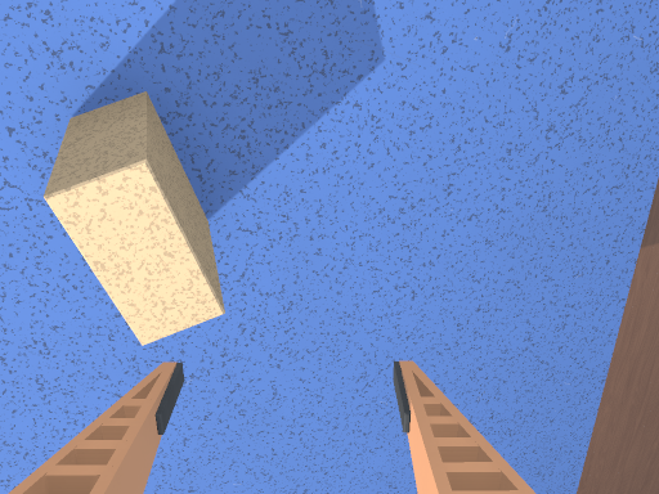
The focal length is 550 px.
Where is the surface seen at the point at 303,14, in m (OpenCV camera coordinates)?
(-0.012, -0.104, 0.248)

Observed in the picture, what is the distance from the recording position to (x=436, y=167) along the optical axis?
12.20 inches

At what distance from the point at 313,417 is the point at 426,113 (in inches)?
8.83

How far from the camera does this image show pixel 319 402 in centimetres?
38.5

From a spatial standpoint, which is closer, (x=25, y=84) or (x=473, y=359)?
(x=25, y=84)

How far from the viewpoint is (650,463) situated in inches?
88.14

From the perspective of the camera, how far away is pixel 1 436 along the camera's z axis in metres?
0.33

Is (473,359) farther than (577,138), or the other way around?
(473,359)

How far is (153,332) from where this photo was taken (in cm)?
21.9

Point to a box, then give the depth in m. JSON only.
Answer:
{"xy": [137, 218], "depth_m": 0.192}

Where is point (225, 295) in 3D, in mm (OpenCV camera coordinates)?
(-59, 28, 316)

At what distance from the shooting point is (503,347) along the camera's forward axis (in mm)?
408

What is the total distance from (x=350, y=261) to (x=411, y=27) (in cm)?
13.3

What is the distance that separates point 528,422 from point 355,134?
316 millimetres

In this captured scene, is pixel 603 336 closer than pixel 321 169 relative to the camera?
No

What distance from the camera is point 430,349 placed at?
1.270ft

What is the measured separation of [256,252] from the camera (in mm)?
307

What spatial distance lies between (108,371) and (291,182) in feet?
0.51
